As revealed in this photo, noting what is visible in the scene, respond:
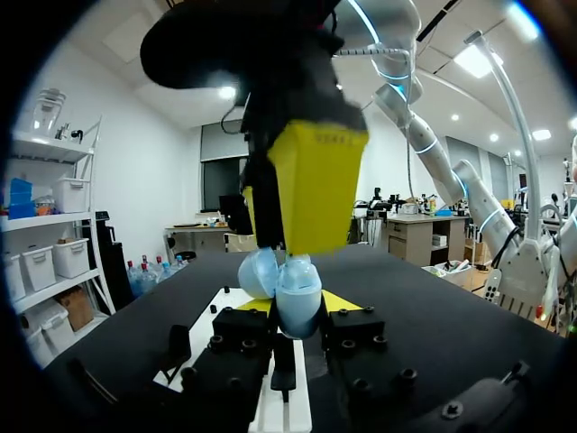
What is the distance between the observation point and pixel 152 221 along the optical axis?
6.384 feet

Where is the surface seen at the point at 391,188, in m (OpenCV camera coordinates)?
(1.539, -0.512, 2.804)

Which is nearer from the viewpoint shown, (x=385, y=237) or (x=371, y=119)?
(x=385, y=237)

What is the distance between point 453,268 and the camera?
1319mm

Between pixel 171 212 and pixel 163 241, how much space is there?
1.544 ft

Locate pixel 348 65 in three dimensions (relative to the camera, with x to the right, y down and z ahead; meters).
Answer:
(0.551, -1.674, 1.488)

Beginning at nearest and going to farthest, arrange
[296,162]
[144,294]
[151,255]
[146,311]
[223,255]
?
[296,162] < [146,311] < [144,294] < [223,255] < [151,255]

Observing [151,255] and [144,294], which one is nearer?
[144,294]

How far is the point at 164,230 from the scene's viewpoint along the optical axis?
86.11 inches

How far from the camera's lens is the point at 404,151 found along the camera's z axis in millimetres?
2752

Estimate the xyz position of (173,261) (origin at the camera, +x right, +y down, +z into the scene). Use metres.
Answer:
(-1.693, 0.557, 2.157)

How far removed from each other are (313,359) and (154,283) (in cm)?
171.4

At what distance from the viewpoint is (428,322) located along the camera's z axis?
0.648 ft

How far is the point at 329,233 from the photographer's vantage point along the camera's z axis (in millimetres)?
60

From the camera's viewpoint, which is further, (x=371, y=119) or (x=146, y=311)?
(x=371, y=119)

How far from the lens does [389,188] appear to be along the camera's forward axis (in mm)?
2806

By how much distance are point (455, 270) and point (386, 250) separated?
871 mm

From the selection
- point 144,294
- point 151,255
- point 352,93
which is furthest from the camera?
point 352,93

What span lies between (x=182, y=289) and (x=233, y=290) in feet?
0.435

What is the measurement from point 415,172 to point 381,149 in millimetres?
749

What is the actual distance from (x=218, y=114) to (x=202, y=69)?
3100 mm

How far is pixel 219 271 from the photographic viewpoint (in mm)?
492

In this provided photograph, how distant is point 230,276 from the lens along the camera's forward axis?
0.454 meters
